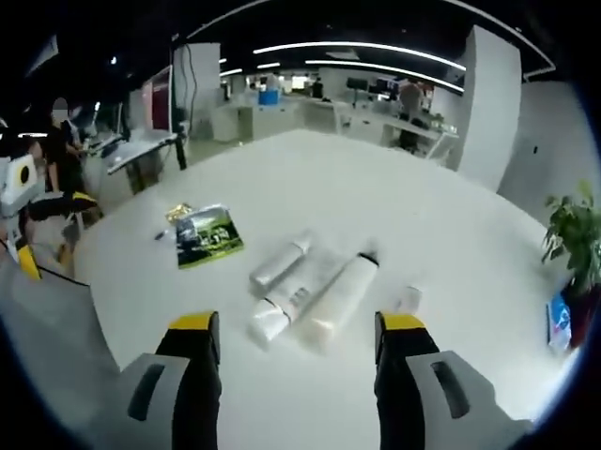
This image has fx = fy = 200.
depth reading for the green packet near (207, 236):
0.336m
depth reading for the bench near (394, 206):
0.439m
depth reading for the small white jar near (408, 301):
0.211m
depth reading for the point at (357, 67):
3.547m
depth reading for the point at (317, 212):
0.409m
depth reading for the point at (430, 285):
0.258m
